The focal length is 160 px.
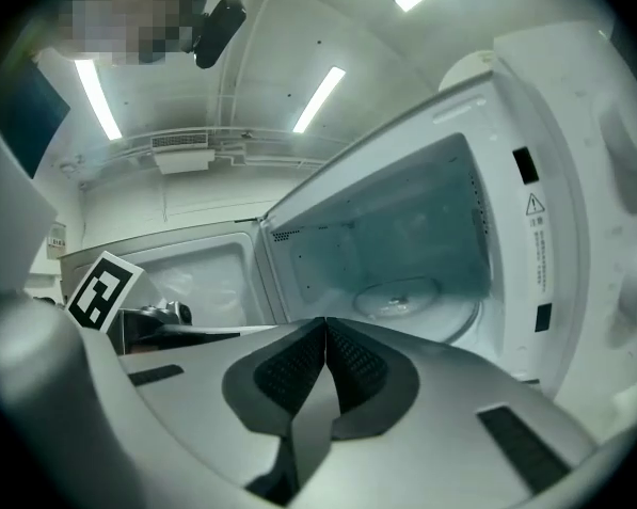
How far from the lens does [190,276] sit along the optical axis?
8.11 inches

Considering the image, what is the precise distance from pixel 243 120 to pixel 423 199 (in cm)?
359.7

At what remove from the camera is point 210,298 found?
0.721ft

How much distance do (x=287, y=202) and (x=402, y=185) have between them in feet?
0.68

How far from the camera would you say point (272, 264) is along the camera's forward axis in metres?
0.27

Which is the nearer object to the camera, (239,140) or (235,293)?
(235,293)

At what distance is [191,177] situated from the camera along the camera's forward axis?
2.53m

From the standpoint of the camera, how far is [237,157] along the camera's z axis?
2590 mm

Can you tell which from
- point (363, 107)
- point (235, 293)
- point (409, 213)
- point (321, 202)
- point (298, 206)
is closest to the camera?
point (321, 202)

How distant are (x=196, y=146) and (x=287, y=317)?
325.4 centimetres

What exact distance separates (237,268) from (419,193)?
1.224 ft

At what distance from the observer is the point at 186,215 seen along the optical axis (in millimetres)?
2473

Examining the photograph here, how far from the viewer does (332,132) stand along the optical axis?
335.3 centimetres

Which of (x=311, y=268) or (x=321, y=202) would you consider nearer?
(x=321, y=202)

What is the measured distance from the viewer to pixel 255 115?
2342 mm

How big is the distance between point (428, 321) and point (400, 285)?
142 mm

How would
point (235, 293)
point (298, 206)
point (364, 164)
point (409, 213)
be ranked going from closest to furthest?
1. point (364, 164)
2. point (298, 206)
3. point (235, 293)
4. point (409, 213)

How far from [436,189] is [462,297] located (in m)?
0.21

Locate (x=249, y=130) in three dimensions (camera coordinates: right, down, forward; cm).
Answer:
(-125.9, -216.9, 228.7)

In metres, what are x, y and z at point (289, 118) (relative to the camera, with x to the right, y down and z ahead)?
(-0.619, -2.747, 2.643)

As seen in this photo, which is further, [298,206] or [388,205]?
[388,205]

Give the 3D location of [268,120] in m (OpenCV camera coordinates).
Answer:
(-1.028, -2.642, 2.532)

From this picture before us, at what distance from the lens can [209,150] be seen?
7.057ft
